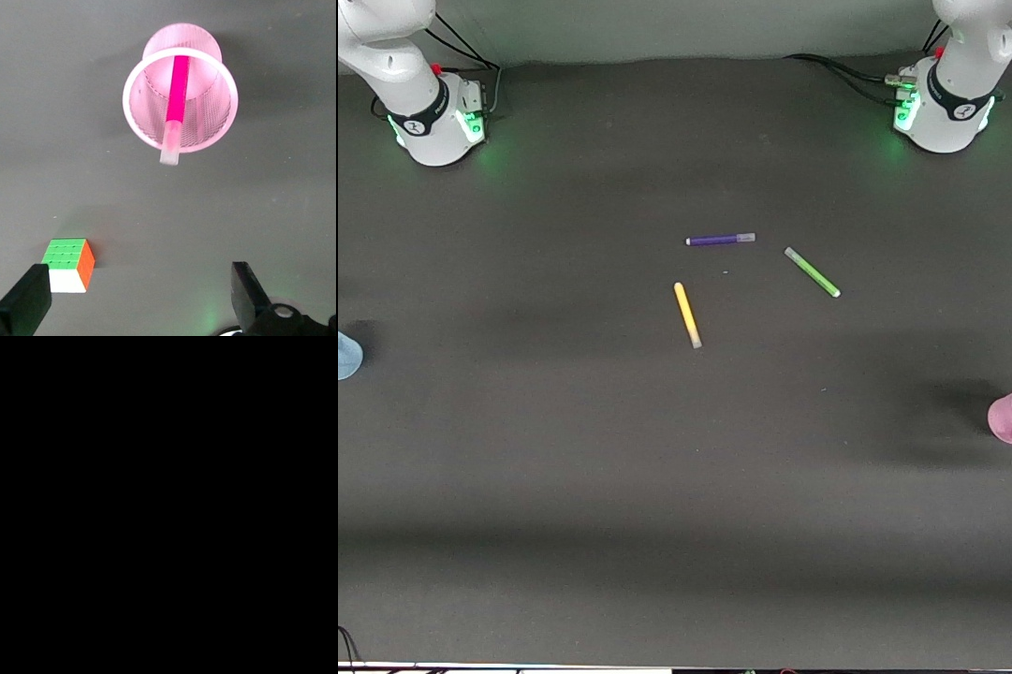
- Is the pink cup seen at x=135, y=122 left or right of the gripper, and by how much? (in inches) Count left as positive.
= 0.5
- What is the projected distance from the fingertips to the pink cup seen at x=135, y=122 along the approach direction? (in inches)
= 4.0
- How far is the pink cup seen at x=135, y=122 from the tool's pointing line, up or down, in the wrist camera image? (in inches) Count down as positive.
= -3.5
